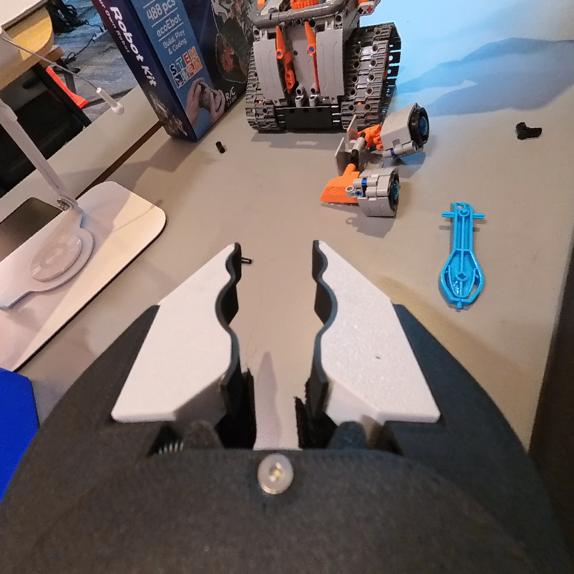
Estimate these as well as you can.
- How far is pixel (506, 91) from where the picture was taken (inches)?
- Depth: 11.7 inches.
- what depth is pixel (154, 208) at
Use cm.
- 32.7 centimetres, roughly.
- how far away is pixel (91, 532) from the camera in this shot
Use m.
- Its depth is about 0.044 metres.
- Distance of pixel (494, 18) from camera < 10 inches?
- no
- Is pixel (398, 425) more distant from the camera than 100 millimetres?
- no
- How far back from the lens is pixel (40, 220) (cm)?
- About 37.4 centimetres from the camera.
